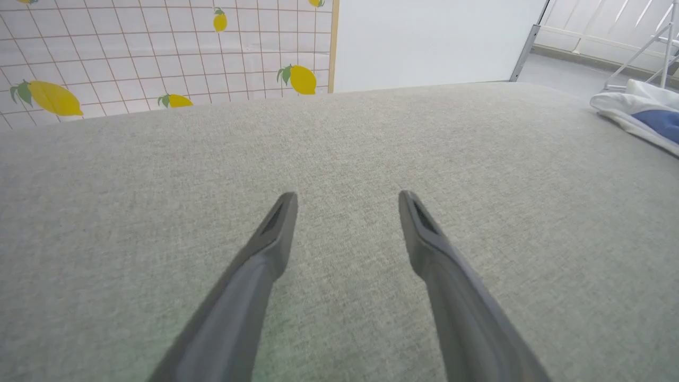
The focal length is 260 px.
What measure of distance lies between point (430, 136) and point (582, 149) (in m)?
0.152

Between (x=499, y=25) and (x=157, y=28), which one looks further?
(x=499, y=25)

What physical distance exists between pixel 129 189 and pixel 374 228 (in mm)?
141

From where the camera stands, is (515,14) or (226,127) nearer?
(226,127)

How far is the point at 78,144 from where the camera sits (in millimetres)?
182

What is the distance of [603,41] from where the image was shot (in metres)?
2.401

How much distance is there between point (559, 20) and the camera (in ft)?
8.197

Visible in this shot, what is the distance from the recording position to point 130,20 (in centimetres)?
52.7

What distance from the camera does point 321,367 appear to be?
9.0cm

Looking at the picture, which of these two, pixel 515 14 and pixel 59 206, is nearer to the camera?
pixel 59 206

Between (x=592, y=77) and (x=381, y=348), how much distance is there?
2.992 m

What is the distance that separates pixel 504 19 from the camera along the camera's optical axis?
3.714ft

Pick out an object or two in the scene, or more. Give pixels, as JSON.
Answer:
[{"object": "garment", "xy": [644, 114]}]

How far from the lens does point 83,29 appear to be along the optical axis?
1.649 ft

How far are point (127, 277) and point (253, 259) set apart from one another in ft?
0.247

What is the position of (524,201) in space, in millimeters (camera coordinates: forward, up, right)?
(168, -13, 122)

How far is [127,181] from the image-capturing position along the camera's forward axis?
0.496 feet

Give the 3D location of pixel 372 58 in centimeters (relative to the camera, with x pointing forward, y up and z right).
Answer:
(98.9, 47.4, 12.8)
